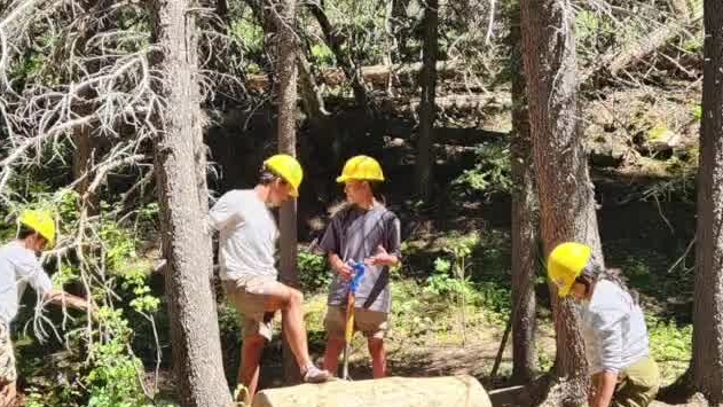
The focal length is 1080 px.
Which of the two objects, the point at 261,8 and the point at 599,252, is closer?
the point at 599,252

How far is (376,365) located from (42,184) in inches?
236

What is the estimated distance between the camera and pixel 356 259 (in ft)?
32.2

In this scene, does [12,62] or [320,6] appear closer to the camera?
[12,62]

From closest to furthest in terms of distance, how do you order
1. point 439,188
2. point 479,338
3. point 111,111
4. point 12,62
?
1. point 111,111
2. point 12,62
3. point 479,338
4. point 439,188

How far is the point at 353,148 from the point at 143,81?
355 inches

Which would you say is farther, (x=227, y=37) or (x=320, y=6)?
(x=320, y=6)

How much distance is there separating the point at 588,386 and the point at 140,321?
263 inches

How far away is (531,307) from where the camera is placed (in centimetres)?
1137

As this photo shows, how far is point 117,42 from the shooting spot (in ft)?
36.2

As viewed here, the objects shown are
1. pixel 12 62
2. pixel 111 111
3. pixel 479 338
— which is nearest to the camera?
pixel 111 111

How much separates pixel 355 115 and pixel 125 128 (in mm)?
3870

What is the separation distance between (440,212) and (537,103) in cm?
718

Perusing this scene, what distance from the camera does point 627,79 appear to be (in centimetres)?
1380

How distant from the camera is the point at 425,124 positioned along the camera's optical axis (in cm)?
1620

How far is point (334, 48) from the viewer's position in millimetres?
15100

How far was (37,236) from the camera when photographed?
32.8 feet

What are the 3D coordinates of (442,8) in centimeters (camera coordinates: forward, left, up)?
(1449, -110, 263)

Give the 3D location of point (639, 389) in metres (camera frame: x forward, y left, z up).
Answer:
(7.71, -1.98, -1.32)

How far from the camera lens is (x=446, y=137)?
1768 cm

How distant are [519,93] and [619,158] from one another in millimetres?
5950

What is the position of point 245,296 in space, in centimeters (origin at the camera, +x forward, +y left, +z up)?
(922, 98, -79)

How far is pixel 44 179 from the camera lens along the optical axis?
16661mm
